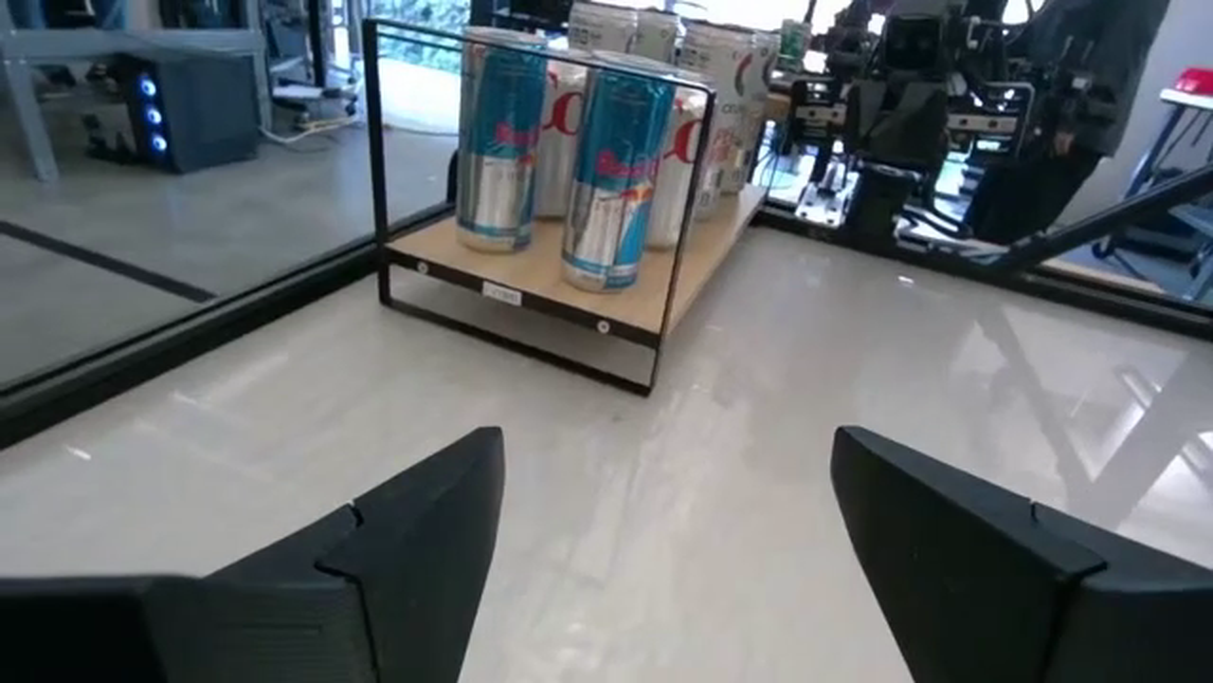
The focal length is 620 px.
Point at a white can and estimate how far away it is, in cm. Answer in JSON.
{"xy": [565, 97], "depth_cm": 39.4}
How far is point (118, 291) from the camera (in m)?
1.78
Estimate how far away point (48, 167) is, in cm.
245.1
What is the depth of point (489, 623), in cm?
24.0
